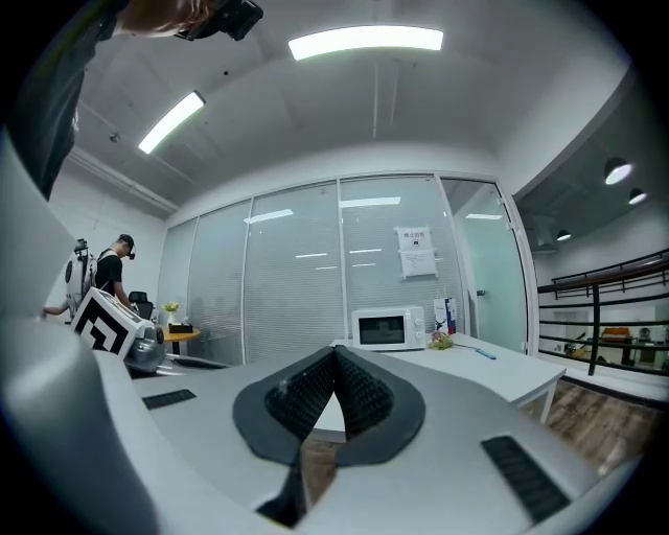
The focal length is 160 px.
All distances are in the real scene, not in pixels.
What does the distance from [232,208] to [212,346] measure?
174.2cm

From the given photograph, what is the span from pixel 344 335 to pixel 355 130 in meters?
2.460

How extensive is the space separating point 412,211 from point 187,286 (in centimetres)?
290.5

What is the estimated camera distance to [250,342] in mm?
1407

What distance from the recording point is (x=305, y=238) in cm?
150.3

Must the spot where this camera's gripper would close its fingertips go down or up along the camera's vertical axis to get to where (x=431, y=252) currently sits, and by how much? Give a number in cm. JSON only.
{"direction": "up", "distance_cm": 20.2}

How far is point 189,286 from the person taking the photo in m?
1.701

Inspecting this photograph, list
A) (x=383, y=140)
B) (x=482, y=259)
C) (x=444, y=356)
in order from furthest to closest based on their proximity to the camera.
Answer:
(x=383, y=140) → (x=482, y=259) → (x=444, y=356)

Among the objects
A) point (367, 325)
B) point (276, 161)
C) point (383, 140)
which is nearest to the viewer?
point (367, 325)

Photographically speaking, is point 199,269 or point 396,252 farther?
point 199,269

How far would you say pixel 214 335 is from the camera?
4.933ft

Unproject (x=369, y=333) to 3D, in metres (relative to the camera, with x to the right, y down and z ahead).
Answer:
(0.203, 0.380, 0.876)

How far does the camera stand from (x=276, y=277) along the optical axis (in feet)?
4.858

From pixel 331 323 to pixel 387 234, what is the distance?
36.48 inches

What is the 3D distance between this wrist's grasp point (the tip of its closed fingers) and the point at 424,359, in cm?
79.6

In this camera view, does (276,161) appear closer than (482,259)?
No

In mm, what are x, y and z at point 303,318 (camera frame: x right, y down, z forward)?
(-277, 438, 1361)

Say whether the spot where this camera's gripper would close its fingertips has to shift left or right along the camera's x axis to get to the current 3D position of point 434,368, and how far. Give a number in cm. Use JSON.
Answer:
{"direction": "right", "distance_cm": 42.5}

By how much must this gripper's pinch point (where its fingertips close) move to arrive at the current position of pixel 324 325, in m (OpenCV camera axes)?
(-0.081, 0.434, 1.212)

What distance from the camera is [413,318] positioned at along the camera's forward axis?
0.805 metres

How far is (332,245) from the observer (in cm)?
144.1

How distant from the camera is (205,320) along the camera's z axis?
156.3cm

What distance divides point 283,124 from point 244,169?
0.888m

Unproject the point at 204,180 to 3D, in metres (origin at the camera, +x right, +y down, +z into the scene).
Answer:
(-2.264, -1.547, 2.064)

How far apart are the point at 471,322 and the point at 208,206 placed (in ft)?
11.874

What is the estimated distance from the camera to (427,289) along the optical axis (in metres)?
1.223

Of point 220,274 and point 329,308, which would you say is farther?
point 220,274
